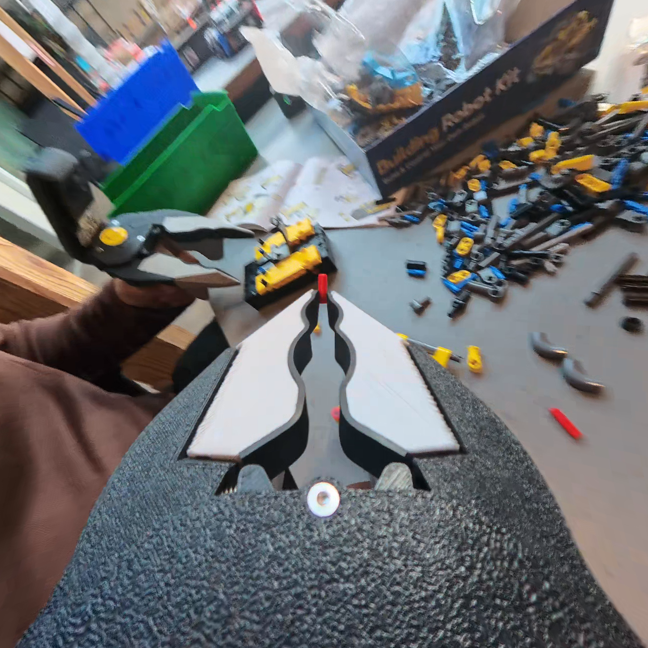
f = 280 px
Along the camera's viewing axis, pixel (70, 514) is 8.7 inches out.
Checking pixel (228, 549) against pixel (637, 288), the one with less depth is pixel (228, 549).
In terms of distance to the camera, between pixel (611, 482) and pixel (391, 16) the larger belongs to pixel (391, 16).
The distance from the camera to pixel (365, 255) exceeds that to pixel (374, 613) by 9.6 inches.
Pixel (365, 255) and pixel (70, 514) are 13.1 inches apart.
